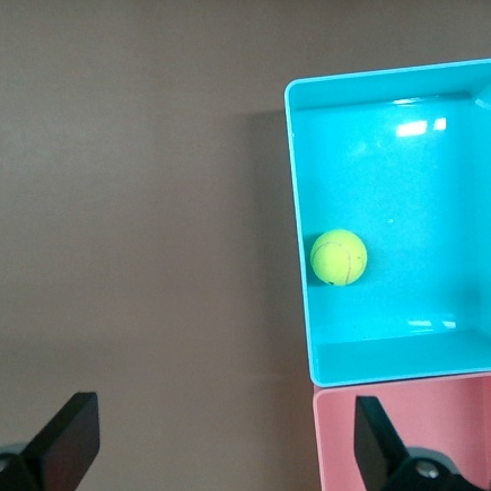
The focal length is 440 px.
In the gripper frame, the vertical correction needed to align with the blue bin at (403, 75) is 7.7 in up.
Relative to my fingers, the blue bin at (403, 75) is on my right.
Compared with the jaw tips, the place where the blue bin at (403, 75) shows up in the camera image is higher.
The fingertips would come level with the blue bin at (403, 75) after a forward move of 11.3 in.
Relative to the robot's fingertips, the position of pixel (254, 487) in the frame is lower.
